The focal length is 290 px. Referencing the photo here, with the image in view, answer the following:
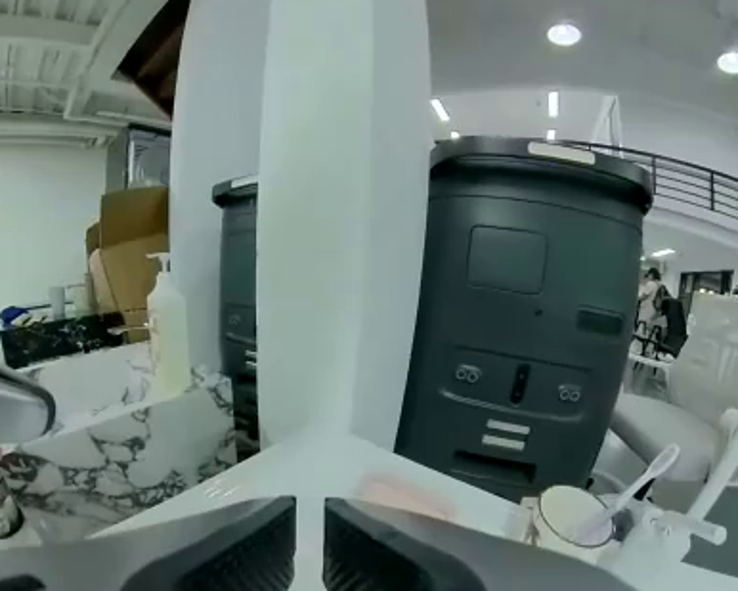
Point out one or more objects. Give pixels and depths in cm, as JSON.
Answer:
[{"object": "soap dish", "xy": [410, 500], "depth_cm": 29.1}]

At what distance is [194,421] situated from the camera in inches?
18.04

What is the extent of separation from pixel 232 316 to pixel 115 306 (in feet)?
1.938

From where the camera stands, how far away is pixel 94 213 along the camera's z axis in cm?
227.3

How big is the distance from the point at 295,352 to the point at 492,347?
16.16 inches

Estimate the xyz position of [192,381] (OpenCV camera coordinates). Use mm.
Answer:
(-370, 171, 510)

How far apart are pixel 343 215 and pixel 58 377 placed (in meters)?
0.826

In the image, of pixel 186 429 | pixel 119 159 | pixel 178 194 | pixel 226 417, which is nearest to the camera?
pixel 186 429

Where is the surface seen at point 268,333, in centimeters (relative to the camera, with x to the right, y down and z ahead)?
(-17.2, 6.2, 47.1)

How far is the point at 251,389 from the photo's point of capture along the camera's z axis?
93.4 cm

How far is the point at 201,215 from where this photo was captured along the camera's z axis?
43.51 inches

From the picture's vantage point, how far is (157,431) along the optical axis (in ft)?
1.270

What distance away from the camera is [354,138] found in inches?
14.68

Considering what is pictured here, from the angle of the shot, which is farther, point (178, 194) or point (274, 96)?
point (178, 194)

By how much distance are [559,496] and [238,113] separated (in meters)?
1.640

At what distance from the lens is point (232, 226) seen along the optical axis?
0.963 meters

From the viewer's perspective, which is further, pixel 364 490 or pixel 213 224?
pixel 213 224

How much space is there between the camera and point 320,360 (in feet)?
1.377
